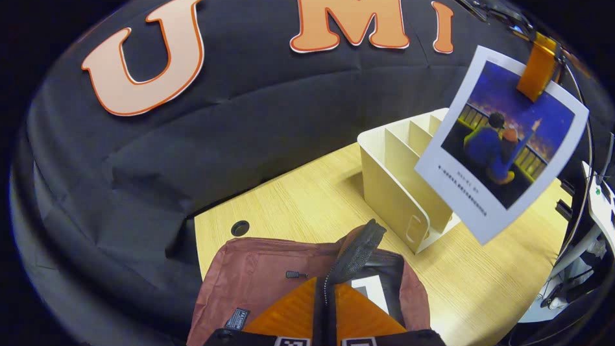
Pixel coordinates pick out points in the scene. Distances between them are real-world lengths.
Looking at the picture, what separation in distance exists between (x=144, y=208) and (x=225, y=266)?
14.05 inches

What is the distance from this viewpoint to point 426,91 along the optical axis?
2.112 ft

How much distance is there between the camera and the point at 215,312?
24.3cm

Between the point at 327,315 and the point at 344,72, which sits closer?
the point at 327,315

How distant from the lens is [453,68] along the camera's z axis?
2.007ft

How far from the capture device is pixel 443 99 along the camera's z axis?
72.7 centimetres

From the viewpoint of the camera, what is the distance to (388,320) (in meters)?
0.072

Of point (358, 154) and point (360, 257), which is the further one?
point (358, 154)

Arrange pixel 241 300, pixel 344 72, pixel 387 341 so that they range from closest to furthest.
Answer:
pixel 387 341 < pixel 241 300 < pixel 344 72

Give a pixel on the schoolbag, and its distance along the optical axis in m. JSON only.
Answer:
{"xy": [268, 272], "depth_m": 0.309}

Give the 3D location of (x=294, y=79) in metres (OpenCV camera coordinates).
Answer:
(-0.032, -0.250, 0.442)

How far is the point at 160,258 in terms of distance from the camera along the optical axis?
16.05 inches

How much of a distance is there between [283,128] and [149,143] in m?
0.346

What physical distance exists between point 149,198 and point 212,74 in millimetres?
413

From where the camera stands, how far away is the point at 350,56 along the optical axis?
44.6cm

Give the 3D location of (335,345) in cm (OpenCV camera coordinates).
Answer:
(1.1, 7.9, 5.6)

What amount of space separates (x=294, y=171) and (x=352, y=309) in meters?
0.604

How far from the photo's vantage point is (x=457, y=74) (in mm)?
645
